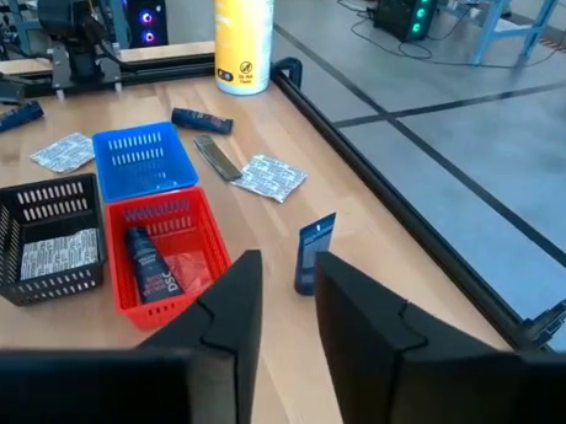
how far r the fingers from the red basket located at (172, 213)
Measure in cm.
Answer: approximately 39.0 centimetres
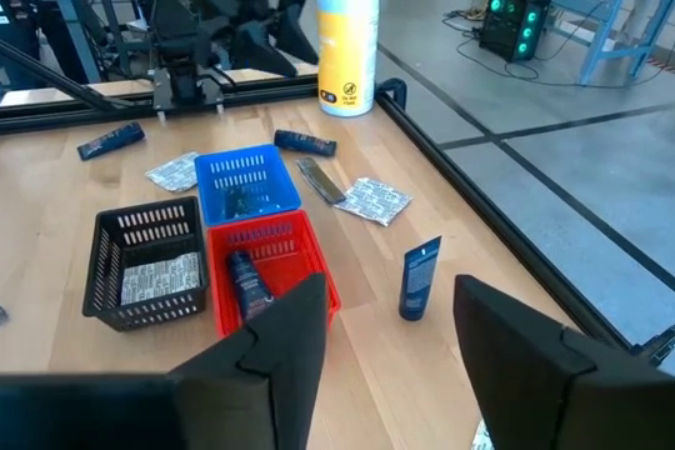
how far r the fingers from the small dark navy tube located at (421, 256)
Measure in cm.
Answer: approximately 27.8 centimetres
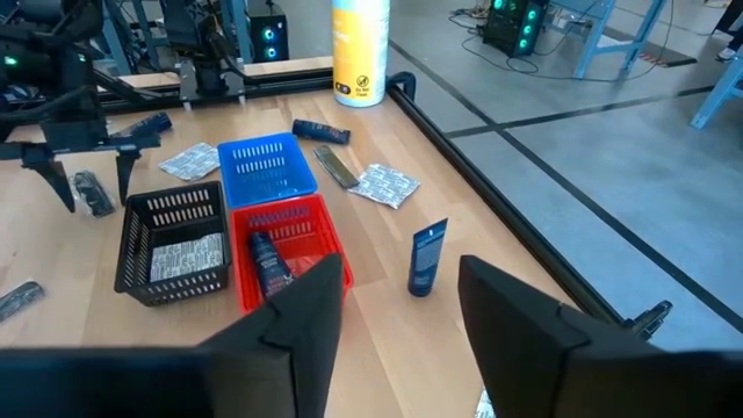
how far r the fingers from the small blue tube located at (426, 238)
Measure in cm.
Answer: approximately 27.8 centimetres
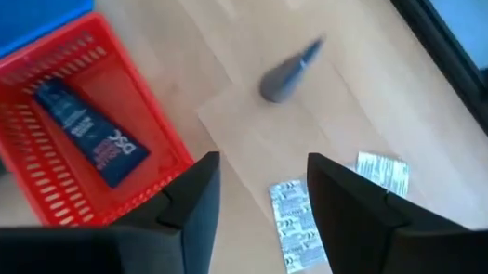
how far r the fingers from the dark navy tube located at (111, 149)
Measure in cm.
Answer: approximately 19.3 centimetres
